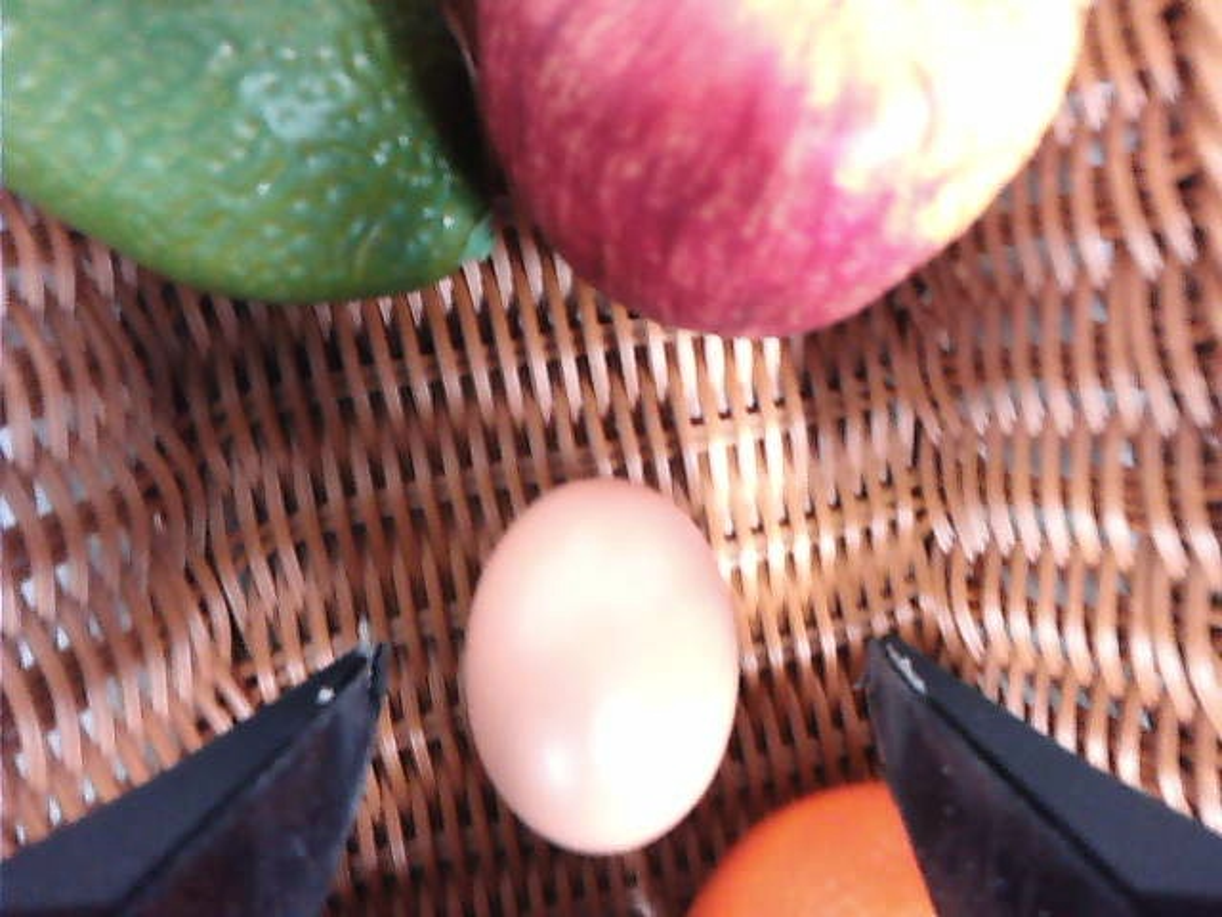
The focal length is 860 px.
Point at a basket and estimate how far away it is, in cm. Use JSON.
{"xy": [800, 461], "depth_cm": 16.1}
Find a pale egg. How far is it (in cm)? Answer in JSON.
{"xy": [602, 658], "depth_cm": 12.3}
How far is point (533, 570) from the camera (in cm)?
12.5
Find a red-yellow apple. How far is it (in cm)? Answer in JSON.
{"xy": [766, 153], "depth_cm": 8.5}
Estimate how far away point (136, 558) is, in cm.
13.9
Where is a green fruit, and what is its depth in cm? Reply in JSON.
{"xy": [230, 146], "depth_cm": 10.0}
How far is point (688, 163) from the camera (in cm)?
8.6
